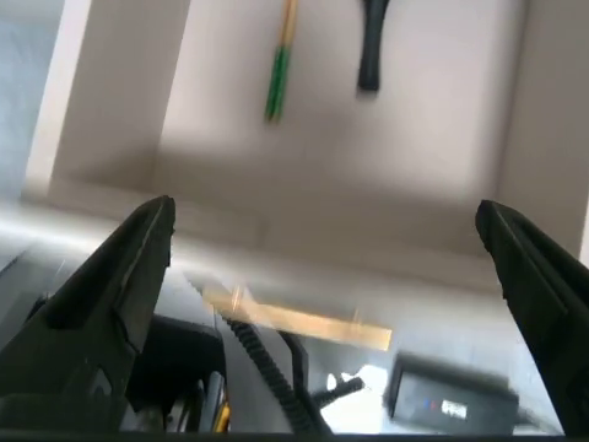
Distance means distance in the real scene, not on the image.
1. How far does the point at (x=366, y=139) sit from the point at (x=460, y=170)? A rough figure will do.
The estimated distance from the point at (x=366, y=139) to the point at (x=460, y=170) is 10 centimeters.
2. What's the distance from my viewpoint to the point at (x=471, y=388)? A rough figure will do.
The point at (x=471, y=388) sits 72 centimeters from the camera.
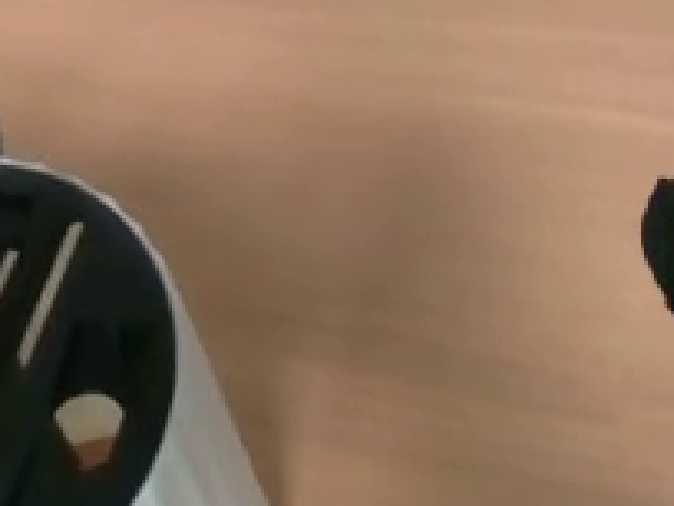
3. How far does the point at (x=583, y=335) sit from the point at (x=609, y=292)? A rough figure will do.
The estimated distance from the point at (x=583, y=335) to the point at (x=609, y=292) is 3 centimeters.
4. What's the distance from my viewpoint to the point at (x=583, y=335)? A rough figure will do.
The point at (x=583, y=335) sits 51 centimeters from the camera.
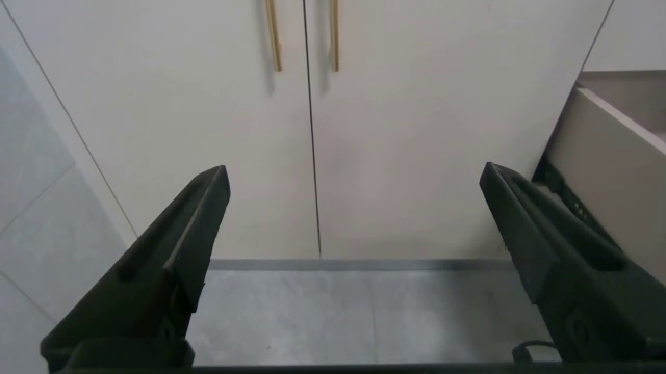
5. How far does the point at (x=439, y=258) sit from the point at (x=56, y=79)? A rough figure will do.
The estimated distance from the point at (x=439, y=258) to the point at (x=56, y=79) is 83 centimeters.
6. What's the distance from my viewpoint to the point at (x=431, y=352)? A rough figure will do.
The point at (x=431, y=352) sits 77 centimeters from the camera.
